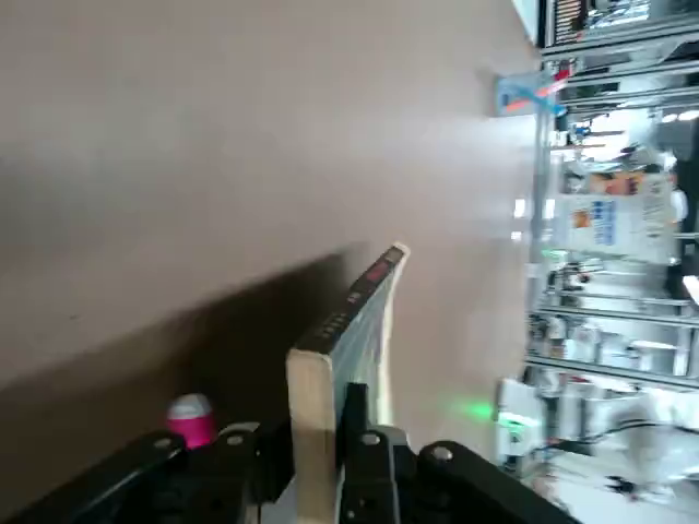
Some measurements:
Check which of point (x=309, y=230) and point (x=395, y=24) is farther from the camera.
point (x=395, y=24)

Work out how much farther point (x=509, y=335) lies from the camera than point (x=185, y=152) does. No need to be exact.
108 cm

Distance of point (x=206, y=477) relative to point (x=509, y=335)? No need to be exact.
129 cm

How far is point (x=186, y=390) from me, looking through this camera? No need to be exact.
19 cm

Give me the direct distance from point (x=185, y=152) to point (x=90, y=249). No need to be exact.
6 cm

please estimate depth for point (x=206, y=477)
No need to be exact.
9 cm

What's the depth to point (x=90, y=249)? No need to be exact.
15 cm

